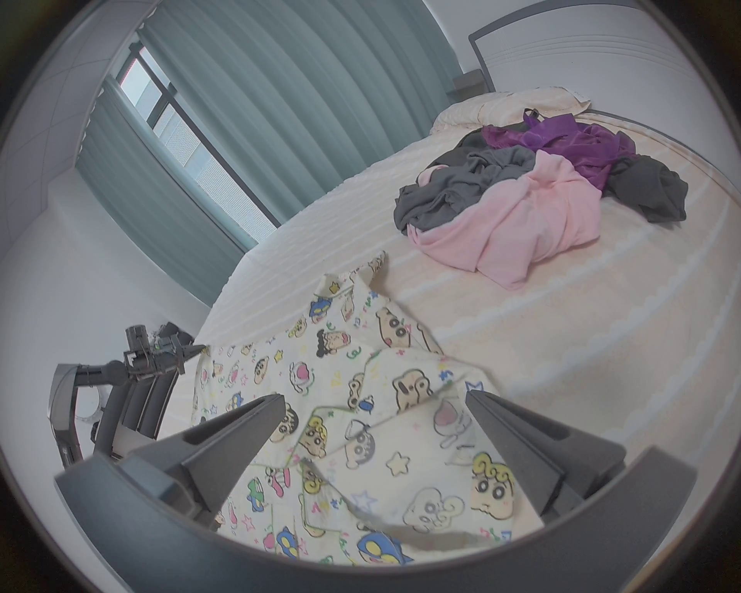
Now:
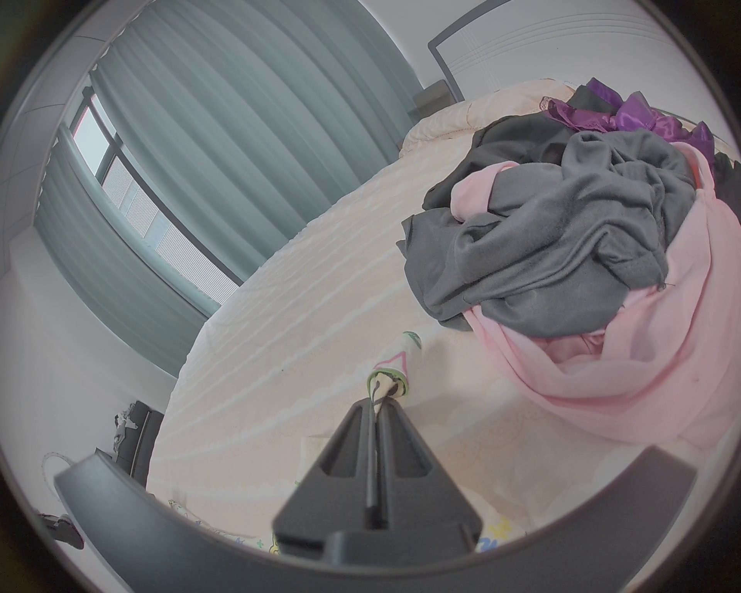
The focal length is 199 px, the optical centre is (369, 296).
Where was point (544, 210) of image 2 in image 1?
[432, 187]
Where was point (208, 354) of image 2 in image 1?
[255, 269]
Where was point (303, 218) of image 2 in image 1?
[340, 174]
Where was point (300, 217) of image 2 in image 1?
[337, 173]
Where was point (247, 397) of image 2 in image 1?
[297, 277]
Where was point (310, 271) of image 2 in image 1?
[344, 213]
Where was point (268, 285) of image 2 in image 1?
[310, 222]
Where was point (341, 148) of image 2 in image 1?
[381, 116]
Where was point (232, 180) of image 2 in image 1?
[280, 135]
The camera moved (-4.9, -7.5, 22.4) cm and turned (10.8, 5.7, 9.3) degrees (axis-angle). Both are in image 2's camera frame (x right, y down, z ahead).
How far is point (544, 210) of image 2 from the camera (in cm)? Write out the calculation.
In image 1: (432, 187)
Lens distortion: too large to triangulate
Depth ≈ 7.8 cm
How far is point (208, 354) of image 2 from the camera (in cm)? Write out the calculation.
In image 1: (255, 269)
Lens distortion: too large to triangulate
Depth ≈ 54.2 cm
